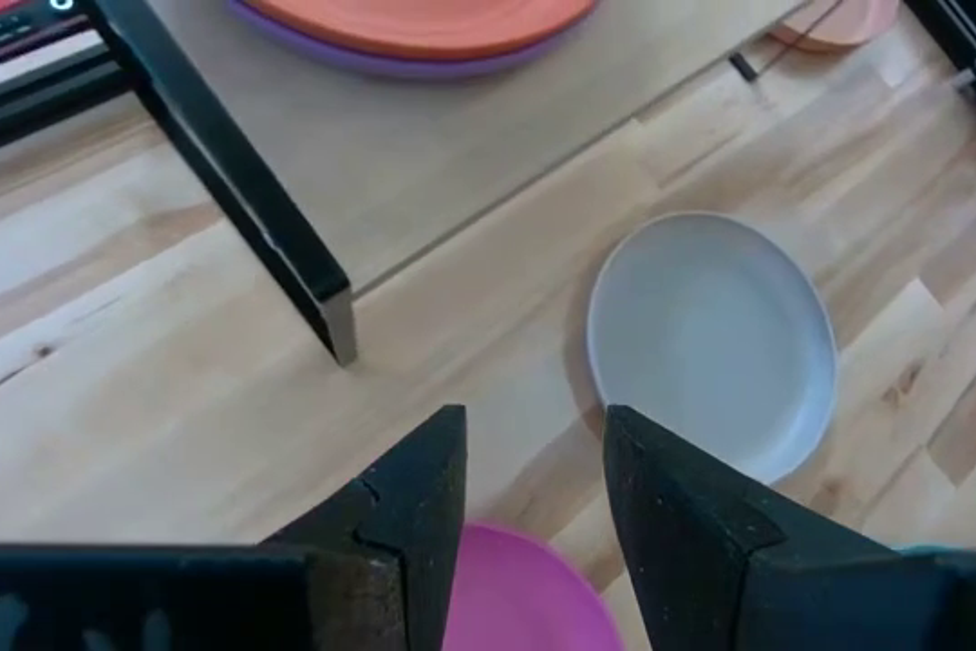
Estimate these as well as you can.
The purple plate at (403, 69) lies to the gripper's left.
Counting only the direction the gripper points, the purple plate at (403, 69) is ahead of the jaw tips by 12.8 centimeters.
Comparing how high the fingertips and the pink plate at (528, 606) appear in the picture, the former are higher.
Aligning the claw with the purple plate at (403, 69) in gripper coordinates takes 4.1 centimeters left and 7.2 centimeters up.
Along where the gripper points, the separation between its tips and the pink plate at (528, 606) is 15.9 centimeters.
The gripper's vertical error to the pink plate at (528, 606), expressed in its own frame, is 20.2 centimeters down.
